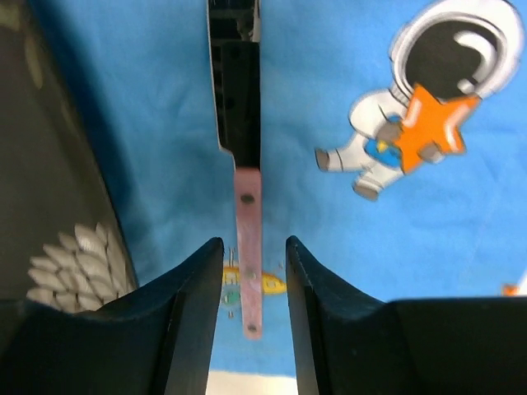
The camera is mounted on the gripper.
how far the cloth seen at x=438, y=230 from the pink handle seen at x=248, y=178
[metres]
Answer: Around 0.091 m, point to point.
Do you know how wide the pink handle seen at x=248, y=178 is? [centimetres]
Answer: My estimate is 1.1 cm.
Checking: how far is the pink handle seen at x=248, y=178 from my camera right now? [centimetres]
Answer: I'd say 13.8 cm.
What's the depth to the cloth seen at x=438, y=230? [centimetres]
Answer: 14.9 cm, roughly.
